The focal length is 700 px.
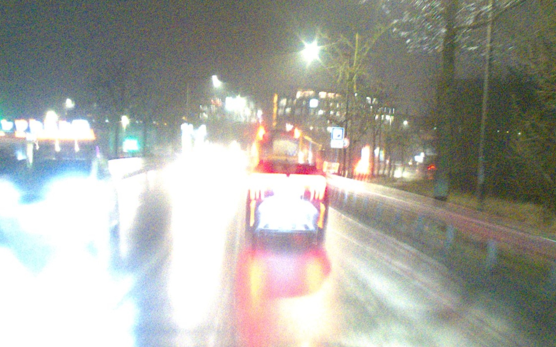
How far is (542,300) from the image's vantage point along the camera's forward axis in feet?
25.0

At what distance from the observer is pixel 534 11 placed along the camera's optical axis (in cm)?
1611

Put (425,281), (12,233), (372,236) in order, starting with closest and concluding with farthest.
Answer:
(425,281), (12,233), (372,236)

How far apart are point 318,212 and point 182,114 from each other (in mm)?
51691

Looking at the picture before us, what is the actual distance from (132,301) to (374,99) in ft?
68.4

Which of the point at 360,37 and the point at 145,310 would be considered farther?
the point at 360,37

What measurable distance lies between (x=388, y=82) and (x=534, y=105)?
7157mm

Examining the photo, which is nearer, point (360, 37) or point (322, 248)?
point (322, 248)

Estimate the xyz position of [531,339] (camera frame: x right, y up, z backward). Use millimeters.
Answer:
(2256, -1411, -6176)

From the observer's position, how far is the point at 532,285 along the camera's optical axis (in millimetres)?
8522

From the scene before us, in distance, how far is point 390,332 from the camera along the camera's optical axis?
21.4ft

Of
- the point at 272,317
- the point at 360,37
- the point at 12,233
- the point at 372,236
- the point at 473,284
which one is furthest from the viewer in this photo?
the point at 360,37

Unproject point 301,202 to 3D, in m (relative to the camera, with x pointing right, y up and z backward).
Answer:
(0.46, -0.53, -13.59)

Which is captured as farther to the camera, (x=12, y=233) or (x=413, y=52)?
(x=413, y=52)

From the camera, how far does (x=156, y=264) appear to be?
33.9ft

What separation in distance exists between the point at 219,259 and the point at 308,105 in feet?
79.2

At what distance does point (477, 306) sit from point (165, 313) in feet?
11.0

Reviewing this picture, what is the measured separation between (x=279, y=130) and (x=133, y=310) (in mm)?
27762

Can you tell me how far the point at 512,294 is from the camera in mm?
7962

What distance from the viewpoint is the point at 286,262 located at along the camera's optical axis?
1347 cm

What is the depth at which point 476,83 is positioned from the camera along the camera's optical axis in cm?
3415

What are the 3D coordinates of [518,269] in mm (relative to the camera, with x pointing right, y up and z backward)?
(3641, -1384, -10532)

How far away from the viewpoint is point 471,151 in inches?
1329
